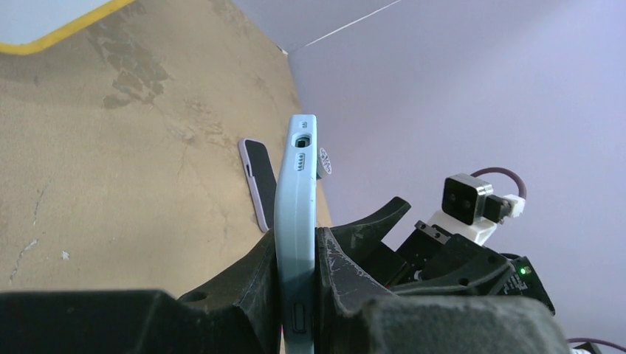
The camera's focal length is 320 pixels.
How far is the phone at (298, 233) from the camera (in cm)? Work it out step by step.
Actual size: about 1.2 cm
Opposite edges: (274, 233), (314, 234)
Size in the image = sqrt((314 - 274)^2 + (234 - 233)^2) = 40 px
Depth = focal length * actual size / size in the image = 320 * 1.2 / 40 = 9.6 cm
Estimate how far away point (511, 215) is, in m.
0.296
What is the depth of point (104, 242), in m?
0.251
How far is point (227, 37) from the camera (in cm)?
57.1
